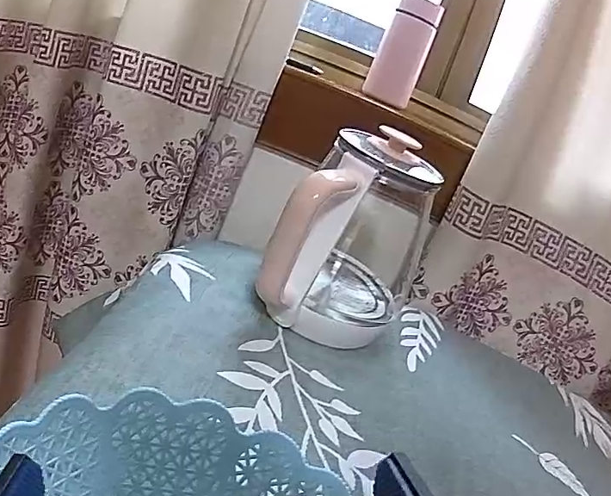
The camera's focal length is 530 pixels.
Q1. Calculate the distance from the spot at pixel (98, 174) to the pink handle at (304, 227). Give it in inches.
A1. 14.6 in

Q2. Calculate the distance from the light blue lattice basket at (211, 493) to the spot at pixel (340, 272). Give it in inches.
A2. 11.5 in

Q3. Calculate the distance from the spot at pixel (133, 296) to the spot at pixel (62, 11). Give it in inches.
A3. 16.4 in

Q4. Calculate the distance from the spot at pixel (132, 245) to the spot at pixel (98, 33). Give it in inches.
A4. 11.8 in

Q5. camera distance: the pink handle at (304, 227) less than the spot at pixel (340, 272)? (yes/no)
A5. Yes

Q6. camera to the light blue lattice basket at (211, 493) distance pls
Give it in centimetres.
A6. 26.4 cm

